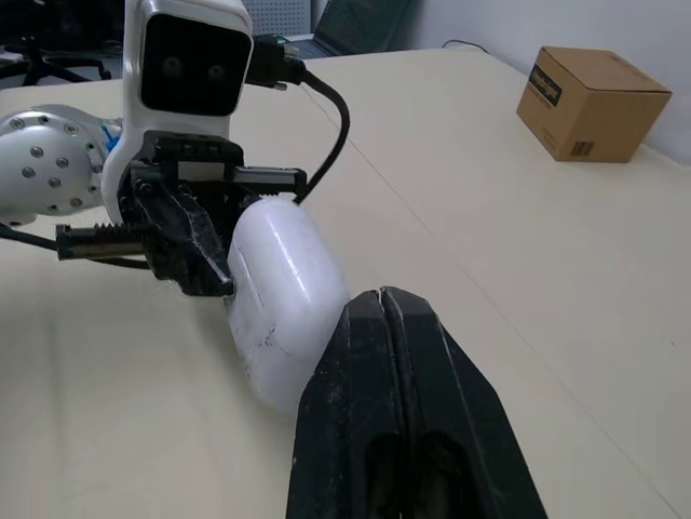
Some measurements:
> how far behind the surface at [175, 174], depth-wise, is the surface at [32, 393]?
By about 0.103 m.
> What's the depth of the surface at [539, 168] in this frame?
About 0.510 m.
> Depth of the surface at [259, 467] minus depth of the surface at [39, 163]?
About 0.040 m further away.
